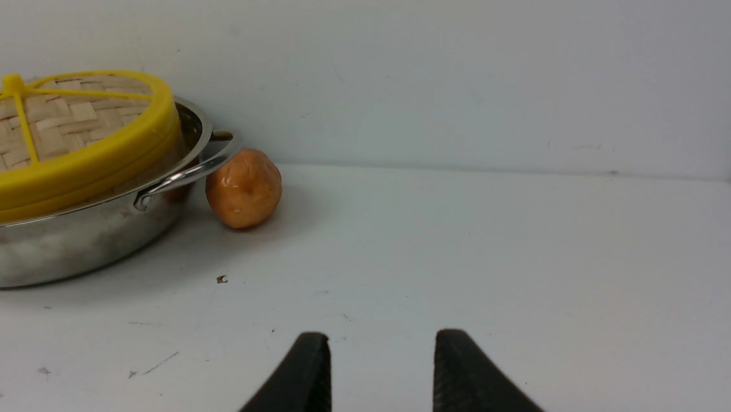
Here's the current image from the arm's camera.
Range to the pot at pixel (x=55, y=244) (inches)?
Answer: Its depth is about 15.4 inches.
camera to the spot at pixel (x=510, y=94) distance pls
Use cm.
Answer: Around 55.3 centimeters.
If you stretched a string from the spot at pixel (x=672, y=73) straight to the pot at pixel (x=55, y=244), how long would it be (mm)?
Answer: roughly 517 millimeters
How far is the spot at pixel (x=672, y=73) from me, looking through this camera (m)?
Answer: Around 0.523 meters.
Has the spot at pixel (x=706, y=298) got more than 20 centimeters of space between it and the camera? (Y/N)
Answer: Y
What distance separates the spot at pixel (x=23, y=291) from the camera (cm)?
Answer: Close to 42.4 centimeters.
